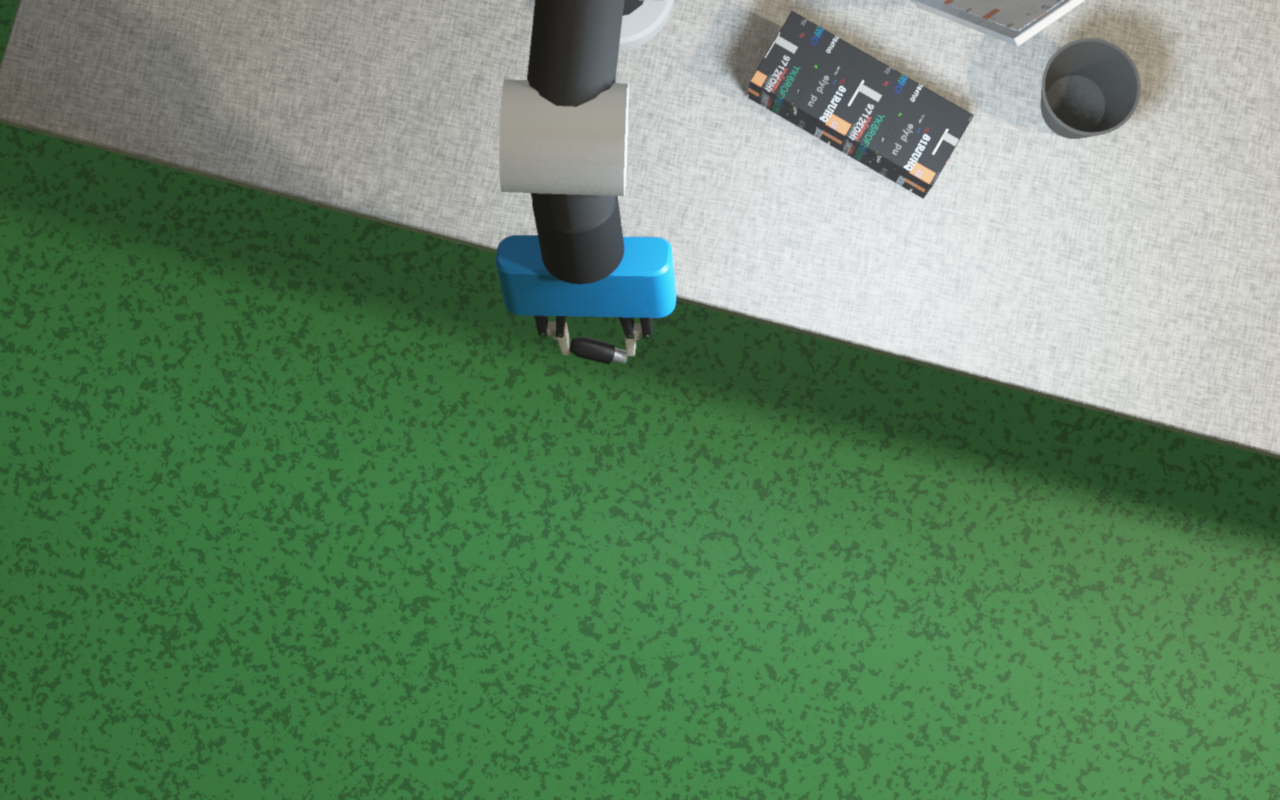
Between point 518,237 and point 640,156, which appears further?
point 640,156

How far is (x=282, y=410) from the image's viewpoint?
2856 mm

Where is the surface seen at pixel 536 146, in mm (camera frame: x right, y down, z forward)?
(-76, -187, 1582)

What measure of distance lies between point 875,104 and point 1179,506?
3.695ft

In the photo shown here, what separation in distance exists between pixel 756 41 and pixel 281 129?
0.448 meters

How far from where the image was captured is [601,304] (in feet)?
5.782

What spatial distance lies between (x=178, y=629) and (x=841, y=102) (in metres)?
1.330

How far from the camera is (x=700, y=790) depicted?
2.810 metres

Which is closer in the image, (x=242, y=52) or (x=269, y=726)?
(x=242, y=52)

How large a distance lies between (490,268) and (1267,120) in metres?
1.184

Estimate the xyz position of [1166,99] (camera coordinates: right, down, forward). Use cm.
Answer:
(48.8, -27.8, 198.8)

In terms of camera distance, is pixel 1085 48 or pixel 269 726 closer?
pixel 1085 48

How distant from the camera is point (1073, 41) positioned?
6.286ft

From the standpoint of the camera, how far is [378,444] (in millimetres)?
2852

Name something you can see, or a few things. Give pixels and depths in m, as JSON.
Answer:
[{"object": "cup", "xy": [1089, 89], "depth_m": 1.985}, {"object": "box", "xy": [858, 105], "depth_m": 1.922}]

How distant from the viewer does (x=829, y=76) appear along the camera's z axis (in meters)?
1.924

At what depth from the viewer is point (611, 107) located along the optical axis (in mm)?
1585

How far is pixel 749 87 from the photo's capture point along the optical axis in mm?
1948
